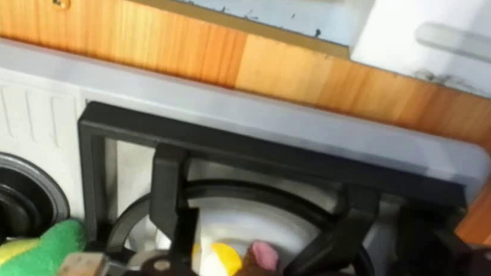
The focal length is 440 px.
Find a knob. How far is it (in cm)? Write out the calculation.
Position in the image: (13, 193)
Opposite edges: (2, 167), (19, 237)
Span in the image = sqrt((19 - 2)**2 + (237 - 167)**2) = 72 px
Real span ~ 3.2 cm
Distance = focal length * real span / span in the image = 440 * 3.2 / 72 = 19.6 cm
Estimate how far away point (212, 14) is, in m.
0.15
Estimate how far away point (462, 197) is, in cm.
14.9
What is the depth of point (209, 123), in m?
0.15
